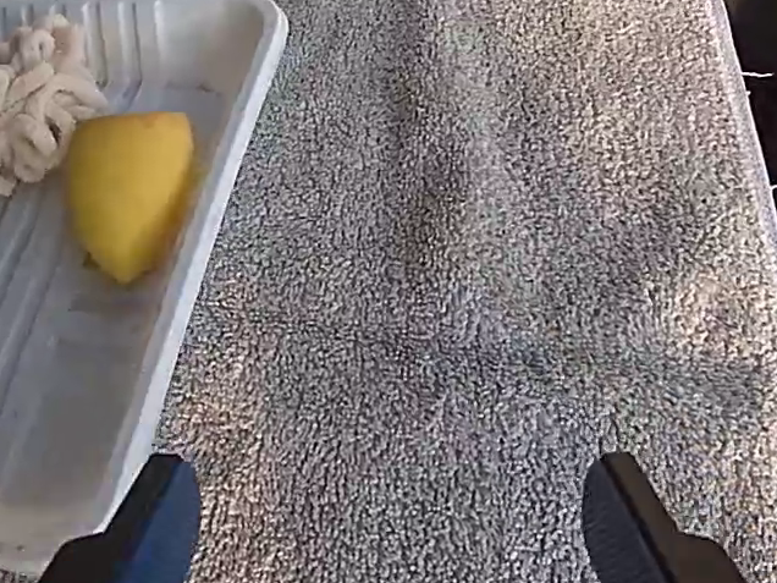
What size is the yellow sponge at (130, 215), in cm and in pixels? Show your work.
Actual span ≈ 4.7 cm
Edge pixels: (130, 115), (130, 282)
Span in pixels = 282 - 115 = 167 px
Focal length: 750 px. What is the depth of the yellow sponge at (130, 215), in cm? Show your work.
Distance from the camera = focal length * actual span / span in pixels = 750 * 4.7 / 167 = 21.1 cm
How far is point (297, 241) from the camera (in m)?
0.222
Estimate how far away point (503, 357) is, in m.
0.199
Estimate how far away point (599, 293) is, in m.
0.207
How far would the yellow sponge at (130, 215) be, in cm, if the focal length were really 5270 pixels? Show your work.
Distance from the camera = focal length * actual span / span in pixels = 5270 * 4.7 / 167 = 148.3 cm
